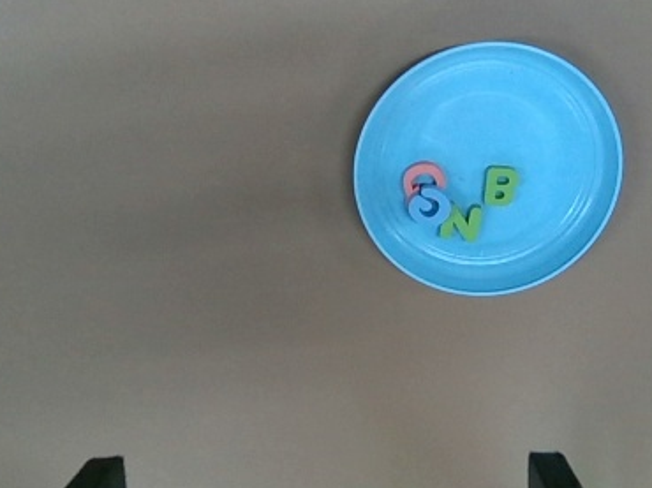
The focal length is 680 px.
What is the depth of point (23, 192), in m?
0.547
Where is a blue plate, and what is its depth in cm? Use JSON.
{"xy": [487, 166], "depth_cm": 52.2}
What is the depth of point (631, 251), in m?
0.549
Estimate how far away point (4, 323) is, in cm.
59.4
